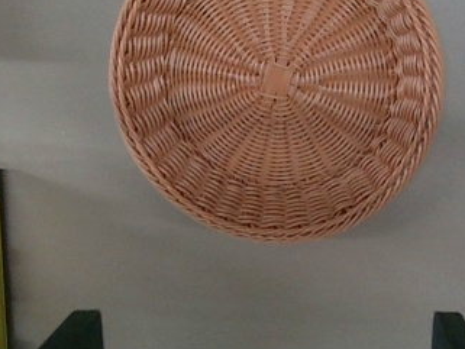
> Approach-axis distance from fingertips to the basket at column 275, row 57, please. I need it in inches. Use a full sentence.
Depth-wise, along the approach, the basket at column 275, row 57 lies in front of the fingers by 14.9 in.
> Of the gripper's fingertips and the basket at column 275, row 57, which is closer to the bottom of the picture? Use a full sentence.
The gripper's fingertips are nearer the bottom of the picture than the basket at column 275, row 57.
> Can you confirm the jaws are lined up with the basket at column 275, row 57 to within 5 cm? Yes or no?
no
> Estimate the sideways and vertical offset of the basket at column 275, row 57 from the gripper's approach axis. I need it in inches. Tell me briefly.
Go 0.8 in left and 2.7 in up.
